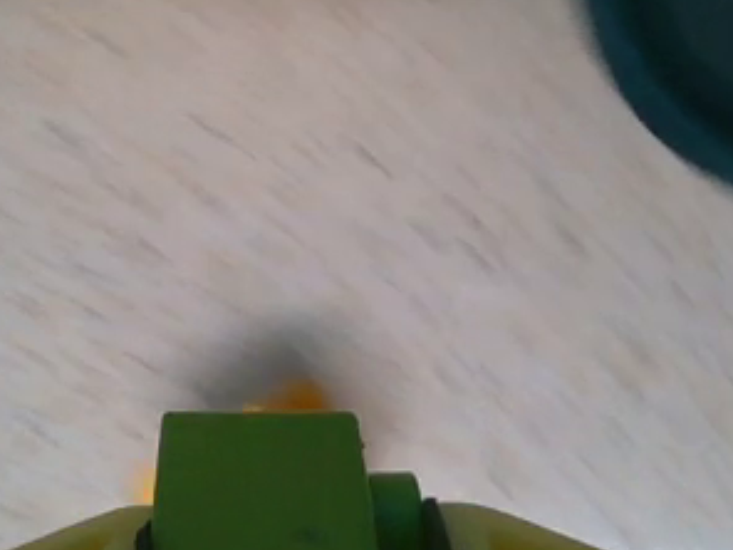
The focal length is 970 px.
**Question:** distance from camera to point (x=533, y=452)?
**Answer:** 23.1 centimeters.

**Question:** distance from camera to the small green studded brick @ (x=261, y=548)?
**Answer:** 8.0 centimeters.

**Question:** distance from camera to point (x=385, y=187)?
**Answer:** 22.8 centimeters.

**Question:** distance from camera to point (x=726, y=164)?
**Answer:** 15.0 centimeters.

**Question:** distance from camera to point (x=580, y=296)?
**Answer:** 22.3 centimeters.

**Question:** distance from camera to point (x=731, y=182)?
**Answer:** 15.1 centimeters.

